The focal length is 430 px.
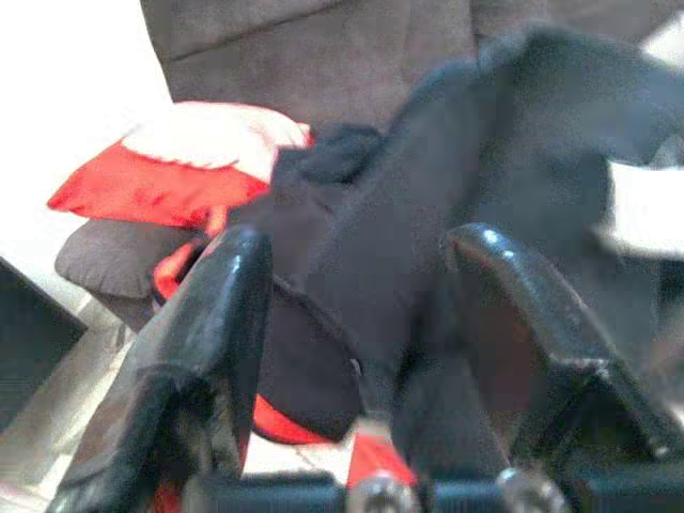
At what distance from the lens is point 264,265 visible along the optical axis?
0.285 feet

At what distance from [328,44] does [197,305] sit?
88.2 cm

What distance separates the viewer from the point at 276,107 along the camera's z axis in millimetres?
917

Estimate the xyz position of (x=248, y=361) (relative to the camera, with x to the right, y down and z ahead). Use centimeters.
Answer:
(-1.6, 1.8, 7.1)

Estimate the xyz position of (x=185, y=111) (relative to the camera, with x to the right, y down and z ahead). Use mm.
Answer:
(-321, -288, 872)

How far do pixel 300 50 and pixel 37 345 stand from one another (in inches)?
31.96

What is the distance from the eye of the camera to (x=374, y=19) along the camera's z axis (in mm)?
814

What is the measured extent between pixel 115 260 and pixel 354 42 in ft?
2.08

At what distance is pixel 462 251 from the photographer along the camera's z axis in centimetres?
9.1

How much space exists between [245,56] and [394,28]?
12.56 inches

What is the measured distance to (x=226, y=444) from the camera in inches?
2.56

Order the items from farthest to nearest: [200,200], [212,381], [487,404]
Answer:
[200,200], [487,404], [212,381]

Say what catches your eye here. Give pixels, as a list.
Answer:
- black cloth [363, 214]

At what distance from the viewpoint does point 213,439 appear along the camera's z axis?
0.210ft

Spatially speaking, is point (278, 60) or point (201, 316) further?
point (278, 60)

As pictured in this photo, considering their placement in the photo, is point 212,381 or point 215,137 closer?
point 212,381

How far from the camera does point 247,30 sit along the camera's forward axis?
88.2 cm

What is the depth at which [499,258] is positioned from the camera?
7.6cm
